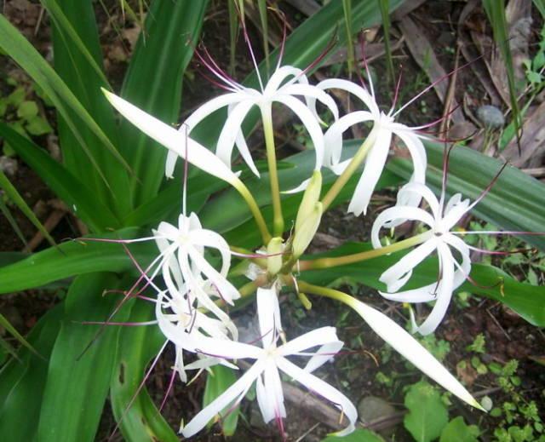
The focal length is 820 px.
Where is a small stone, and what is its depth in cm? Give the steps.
Location: (374, 409)
Edge pixels: (358, 409), (394, 409)
Size in the image = 394 - 358 = 36 px
True size ~ 3.1 cm
Depth = focal length * true size / size in the image = 820 * 3.1 / 36 = 70.6 cm
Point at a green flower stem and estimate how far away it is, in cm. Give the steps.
Location: (272, 168)
Edge pixels: (266, 106), (278, 236)
Size in the image = sqrt((278 - 266)**2 + (236 - 106)**2) = 131 px
True size ~ 7.1 cm
Depth = focal length * true size / size in the image = 820 * 7.1 / 131 = 44.4 cm
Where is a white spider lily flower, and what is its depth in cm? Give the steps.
Location: (261, 100)
Edge pixels: (169, 151), (329, 96)
Size in the image = sqrt((329 - 169)**2 + (151 - 96)**2) = 169 px
True size ~ 9.1 cm
Depth = focal length * true size / size in the image = 820 * 9.1 / 169 = 44.2 cm
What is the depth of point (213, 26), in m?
0.78
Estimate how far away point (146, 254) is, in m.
0.53
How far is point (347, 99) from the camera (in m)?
0.77
